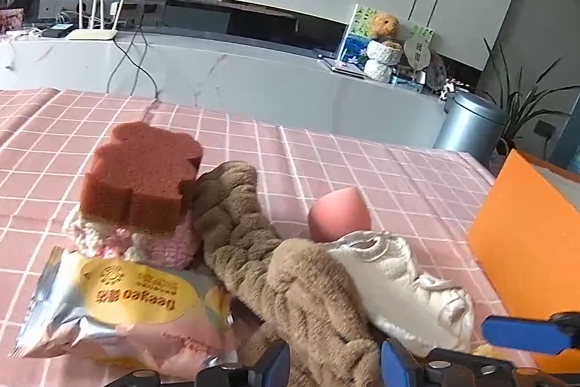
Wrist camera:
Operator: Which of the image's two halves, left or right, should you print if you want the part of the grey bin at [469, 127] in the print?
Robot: right
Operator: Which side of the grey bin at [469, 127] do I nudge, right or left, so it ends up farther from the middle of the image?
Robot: left
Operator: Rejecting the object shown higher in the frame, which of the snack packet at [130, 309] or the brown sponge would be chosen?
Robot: the snack packet
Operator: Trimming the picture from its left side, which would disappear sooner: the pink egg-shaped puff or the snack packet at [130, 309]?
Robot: the snack packet
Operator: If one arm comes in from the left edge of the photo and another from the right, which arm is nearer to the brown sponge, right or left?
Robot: left
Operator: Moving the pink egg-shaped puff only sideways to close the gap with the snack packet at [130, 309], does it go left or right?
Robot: left
